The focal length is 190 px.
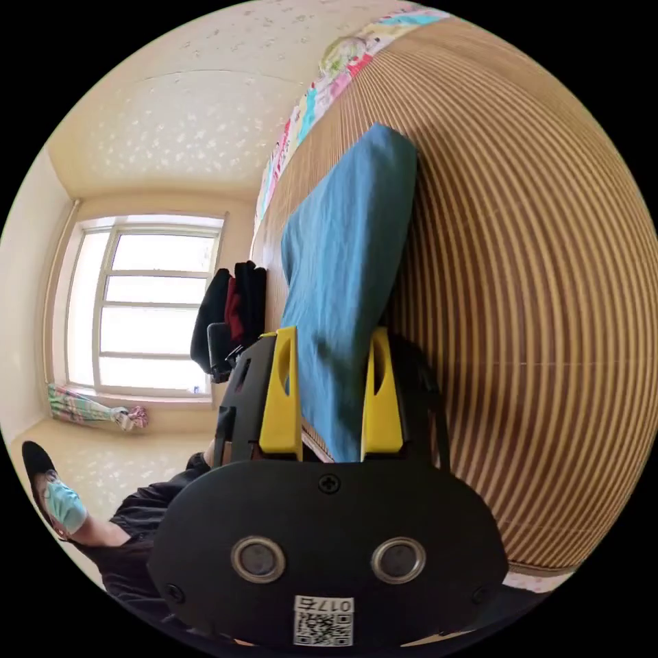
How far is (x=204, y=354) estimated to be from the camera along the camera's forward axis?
2.081 ft
